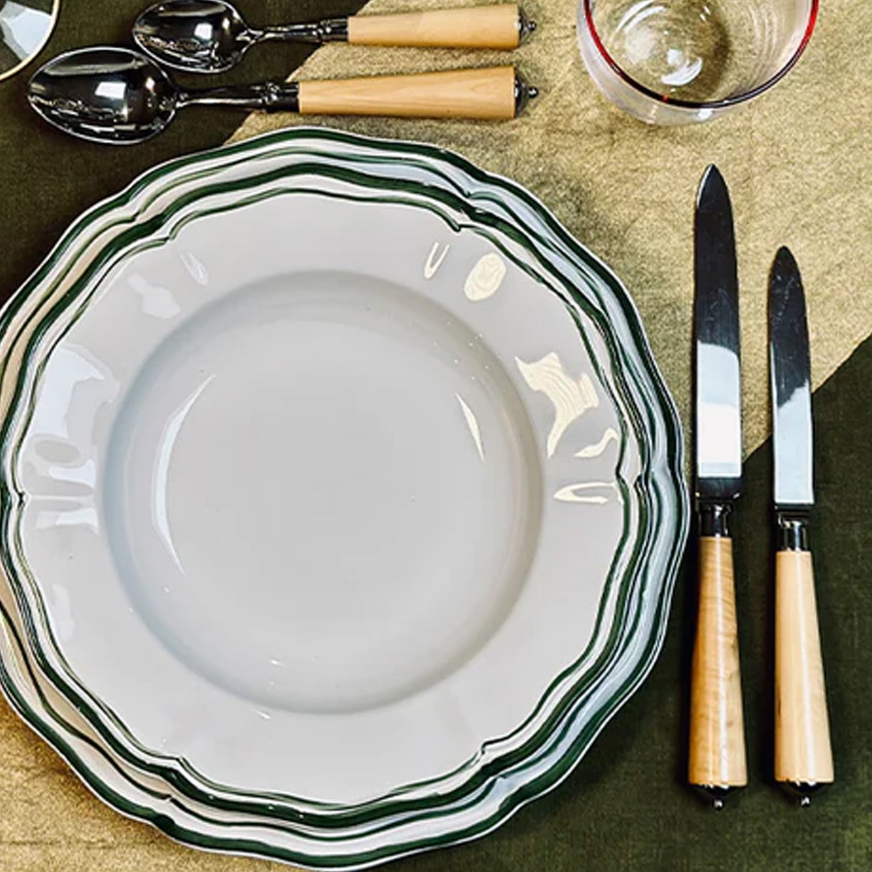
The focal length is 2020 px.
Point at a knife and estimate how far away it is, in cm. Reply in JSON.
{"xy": [717, 500], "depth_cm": 76.1}
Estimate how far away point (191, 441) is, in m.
0.77
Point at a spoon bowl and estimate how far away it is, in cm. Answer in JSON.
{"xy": [103, 96], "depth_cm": 78.2}
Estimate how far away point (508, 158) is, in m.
0.79
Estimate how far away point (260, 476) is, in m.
0.77
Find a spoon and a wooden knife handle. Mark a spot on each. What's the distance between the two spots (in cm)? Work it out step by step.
Spoon: at (154, 98), depth ≈ 78.4 cm
Wooden knife handle: at (717, 677), depth ≈ 75.1 cm
Difference in the image plane ≈ 30.5 cm
Depth difference = 78.4 - 75.1 = 3.3 cm
Total distance = √(difference in the image plane² + depth difference²) = √(30.5² + 3.3²) = 30.7 cm
